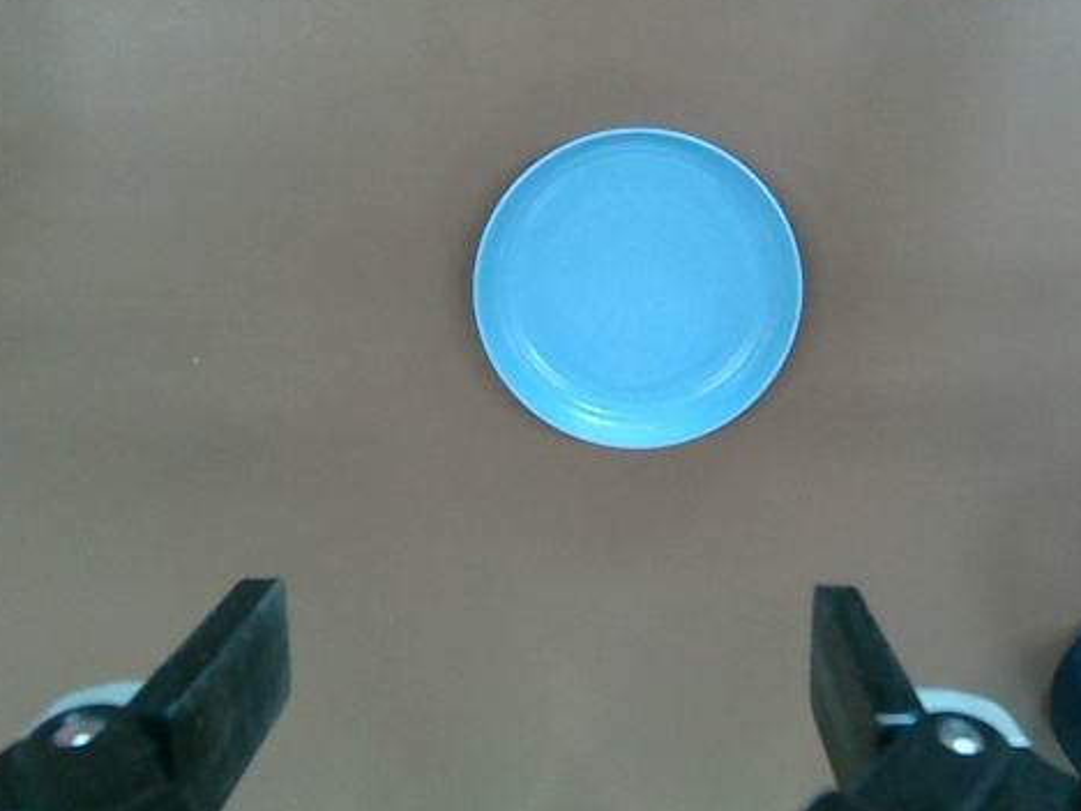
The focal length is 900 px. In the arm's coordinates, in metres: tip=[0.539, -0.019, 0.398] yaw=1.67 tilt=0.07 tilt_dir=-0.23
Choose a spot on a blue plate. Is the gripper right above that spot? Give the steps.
Blue plate: pixel (635, 286)
Going straight down, the gripper lands at: (607, 261)
Offset right in the image ≈ 0.017 m
Offset up in the image ≈ -0.016 m
Image right, in the arm's axes = (cos(yaw), sin(yaw)) = (cos(1.67), sin(1.67)) = (-0.099, 0.995)
Image up, in the arm's axes = (-sin(yaw), cos(yaw)) = (-0.995, -0.099)
Move = offset right · image right + offset up · image up = 0.017 · (-0.099, 0.995) + (-0.016) · (-0.995, -0.099) = (0.014, 0.018) m
Goal = tip + move = (0.539, -0.019) + (0.014, 0.018) = (0.553, -0.001) m
Length of the move = √(0.014² + 0.018²) = 0.023 m
Lined up (within 0.02 m)? 0.023 ≥ 0.02, so no
